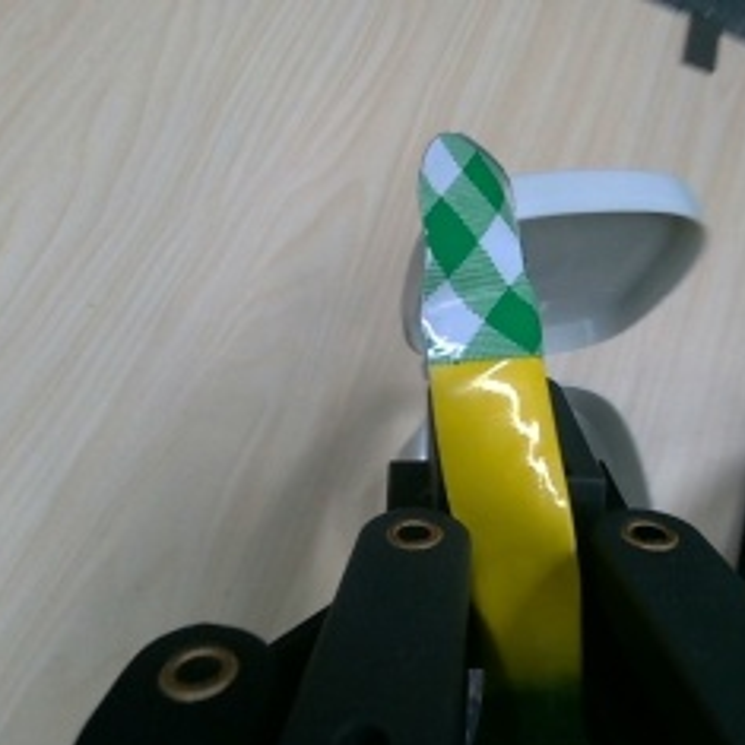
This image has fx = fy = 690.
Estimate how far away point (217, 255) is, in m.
0.33
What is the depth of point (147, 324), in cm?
31.1
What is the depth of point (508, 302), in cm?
8.8
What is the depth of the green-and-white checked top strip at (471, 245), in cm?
9.0
